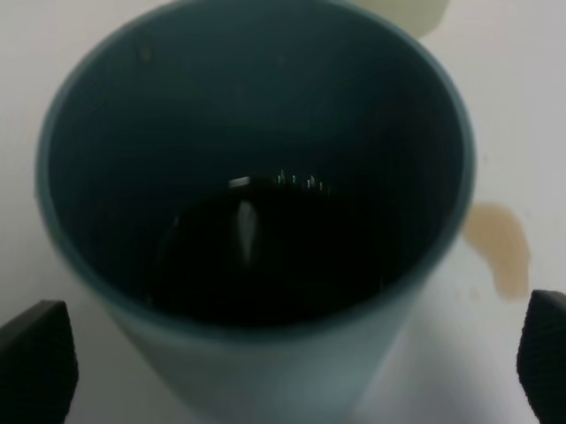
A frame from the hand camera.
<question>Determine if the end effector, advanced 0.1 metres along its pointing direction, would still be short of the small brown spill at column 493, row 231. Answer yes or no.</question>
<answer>no</answer>
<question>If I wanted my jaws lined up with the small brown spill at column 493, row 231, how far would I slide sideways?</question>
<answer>6.4 centimetres right</answer>
